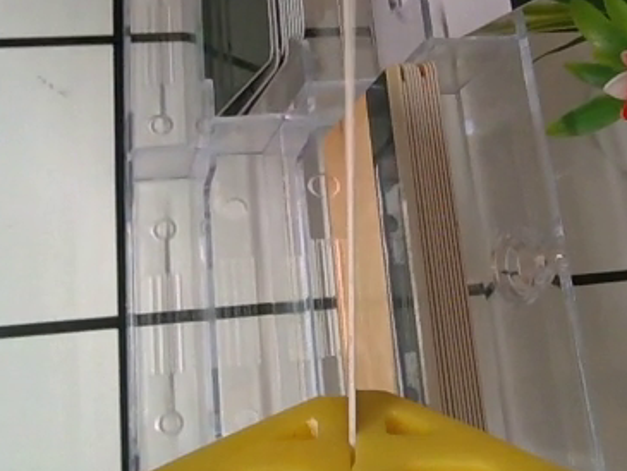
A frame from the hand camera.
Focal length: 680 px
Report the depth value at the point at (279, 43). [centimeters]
16.5 cm.

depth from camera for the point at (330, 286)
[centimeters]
22.9 cm.

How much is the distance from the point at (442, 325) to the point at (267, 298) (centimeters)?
9.6 cm.

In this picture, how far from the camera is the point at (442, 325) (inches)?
5.5 in.

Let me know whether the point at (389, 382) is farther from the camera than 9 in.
No.

